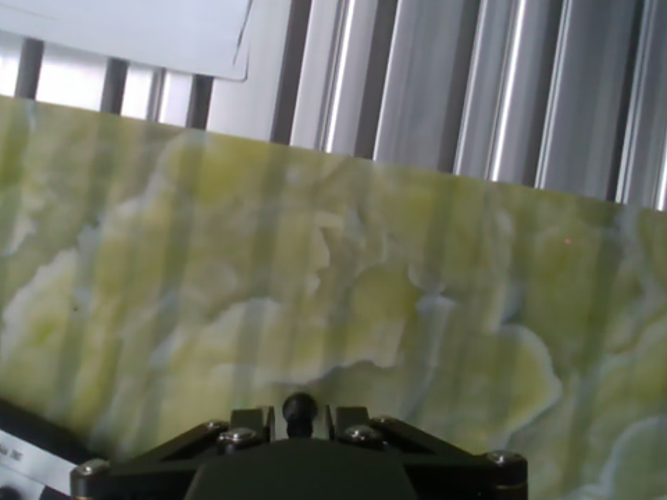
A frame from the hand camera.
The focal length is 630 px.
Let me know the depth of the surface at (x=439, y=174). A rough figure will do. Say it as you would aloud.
Two hundred eighty-three millimetres.
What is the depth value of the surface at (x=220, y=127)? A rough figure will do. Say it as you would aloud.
Two hundred eighty millimetres.
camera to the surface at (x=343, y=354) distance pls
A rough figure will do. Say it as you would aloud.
Two hundred eighty-one millimetres.
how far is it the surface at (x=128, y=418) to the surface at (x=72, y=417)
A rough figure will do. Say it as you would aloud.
Twenty-four millimetres.
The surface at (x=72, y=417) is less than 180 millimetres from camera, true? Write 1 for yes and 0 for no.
0
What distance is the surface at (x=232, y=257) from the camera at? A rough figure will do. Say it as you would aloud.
Two hundred seventy-nine millimetres.
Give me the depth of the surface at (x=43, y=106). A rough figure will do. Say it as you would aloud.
Two hundred seventy-four millimetres.
